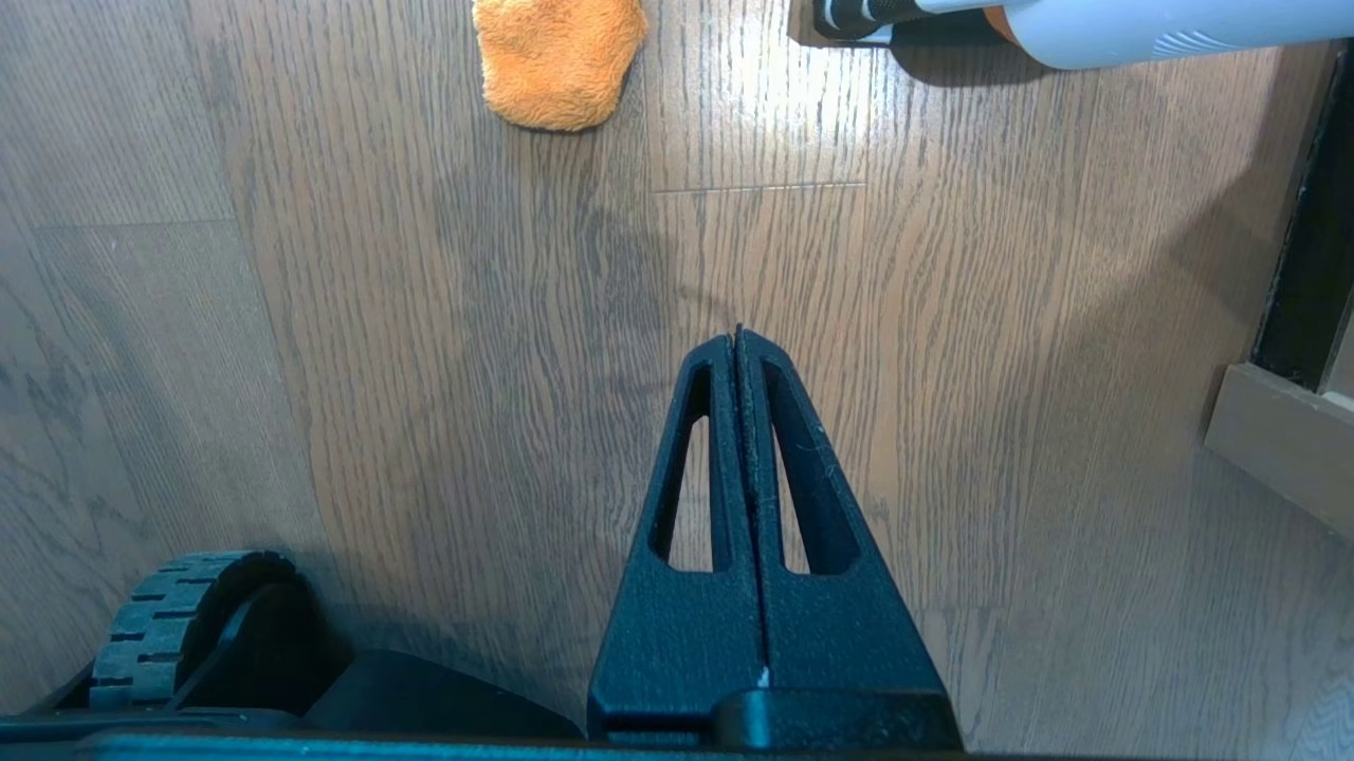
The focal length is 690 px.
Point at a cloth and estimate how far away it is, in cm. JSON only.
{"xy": [557, 57], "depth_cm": 35.6}
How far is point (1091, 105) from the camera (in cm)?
39.3
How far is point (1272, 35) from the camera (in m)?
0.216
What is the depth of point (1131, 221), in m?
0.416
